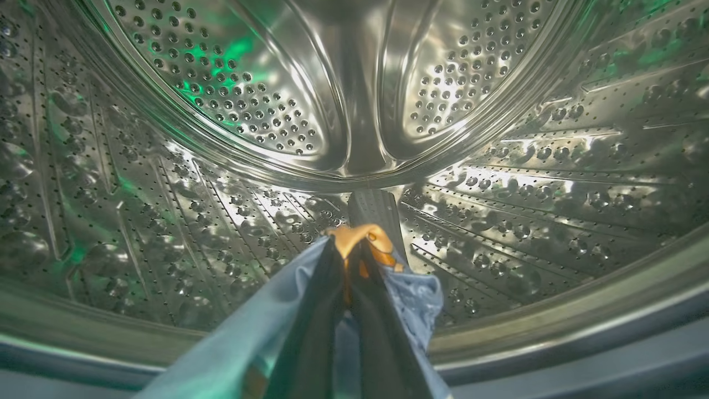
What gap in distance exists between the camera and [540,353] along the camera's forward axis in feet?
0.412

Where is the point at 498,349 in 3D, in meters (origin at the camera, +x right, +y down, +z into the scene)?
(0.072, 0.068, 0.136)

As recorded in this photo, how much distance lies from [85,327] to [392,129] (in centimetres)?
30.9

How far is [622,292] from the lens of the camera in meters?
0.118

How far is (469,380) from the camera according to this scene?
137mm

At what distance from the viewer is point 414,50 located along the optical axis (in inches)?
10.79

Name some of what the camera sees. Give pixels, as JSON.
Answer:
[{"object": "light blue garment", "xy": [260, 343]}]

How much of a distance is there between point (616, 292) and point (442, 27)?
0.866ft

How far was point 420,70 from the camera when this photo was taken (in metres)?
0.291

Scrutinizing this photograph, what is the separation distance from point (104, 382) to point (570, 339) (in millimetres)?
207

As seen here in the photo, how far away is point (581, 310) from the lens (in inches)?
4.96

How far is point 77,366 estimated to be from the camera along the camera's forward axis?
4.20 inches

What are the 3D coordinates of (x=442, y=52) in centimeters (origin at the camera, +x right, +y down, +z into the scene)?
(9.1, -17.0, 28.1)

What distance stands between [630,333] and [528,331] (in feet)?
0.130

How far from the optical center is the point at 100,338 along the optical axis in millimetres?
119
